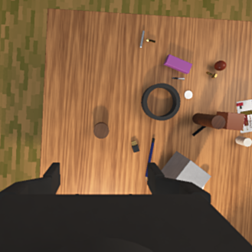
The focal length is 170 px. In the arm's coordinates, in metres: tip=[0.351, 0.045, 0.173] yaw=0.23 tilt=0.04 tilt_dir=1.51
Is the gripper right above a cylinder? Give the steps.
Cylinder: at (101, 130)
Going straight down, the gripper lands at: (102, 129)
Error right in the image ≈ -0.004 m
Error up in the image ≈ -0.002 m
Image right, in the arm's axes = (cos(yaw), sin(yaw)) = (cos(0.23), sin(0.23)) = (0.974, 0.228)
Image up, in the arm's axes = (-sin(yaw), cos(yaw)) = (-0.228, 0.974)
Move = error right · image right + error up · image up = -0.004 · (0.974, 0.228) + (-0.002) · (-0.228, 0.974) = (-0.003, -0.003) m
Target = tip + move = (0.351, 0.045) + (-0.003, -0.003) = (0.348, 0.042) m
Distance to move = √((-0.003)² + (-0.003)²) = 0.004 m
Lined up (within 0.02 m)? 0.004 < 0.02, so yes
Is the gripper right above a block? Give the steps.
Block: at (184, 170)
Going straight down, the gripper lands at: (102, 129)
Error right in the image ≈ 0.187 m
Error up in the image ≈ -0.085 m
Image right, in the arm's axes = (cos(yaw), sin(yaw)) = (cos(0.23), sin(0.23)) = (0.974, 0.228)
Image up, in the arm's axes = (-sin(yaw), cos(yaw)) = (-0.228, 0.974)
Move = error right · image right + error up · image up = 0.187 · (0.974, 0.228) + (-0.085) · (-0.228, 0.974) = (0.202, -0.040) m
Target = tip + move = (0.351, 0.045) + (0.202, -0.040) = (0.553, 0.005) m
Distance to move = √(0.202² + (-0.040)²) = 0.206 m
Lined up (within 0.02 m)? 0.206 ≥ 0.02, so no
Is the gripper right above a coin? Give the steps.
Coin: at (187, 94)
Going straight down, the gripper lands at: (102, 129)
Error right in the image ≈ 0.229 m
Error up in the image ≈ 0.090 m
Image right, in the arm's axes = (cos(yaw), sin(yaw)) = (cos(0.23), sin(0.23)) = (0.974, 0.228)
Image up, in the arm's axes = (-sin(yaw), cos(yaw)) = (-0.228, 0.974)
Move = error right · image right + error up · image up = 0.229 · (0.974, 0.228) + 0.090 · (-0.228, 0.974) = (0.203, 0.140) m
Target = tip + move = (0.351, 0.045) + (0.203, 0.140) = (0.554, 0.185) m
Distance to move = √(0.203² + 0.140²) = 0.247 m
Lined up (within 0.02 m)? 0.247 ≥ 0.02, so no
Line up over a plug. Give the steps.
Plug: at (135, 146)
Going straight down, the gripper lands at: (102, 129)
Error right in the image ≈ 0.085 m
Error up in the image ≈ -0.048 m
Image right, in the arm's axes = (cos(yaw), sin(yaw)) = (cos(0.23), sin(0.23)) = (0.974, 0.228)
Image up, in the arm's axes = (-sin(yaw), cos(yaw)) = (-0.228, 0.974)
Move = error right · image right + error up · image up = 0.085 · (0.974, 0.228) + (-0.048) · (-0.228, 0.974) = (0.094, -0.027) m
Target = tip + move = (0.351, 0.045) + (0.094, -0.027) = (0.445, 0.018) m
Distance to move = √(0.094² + (-0.027)²) = 0.098 m
Already lined up (within 0.02 m)? 0.098 ≥ 0.02, so no
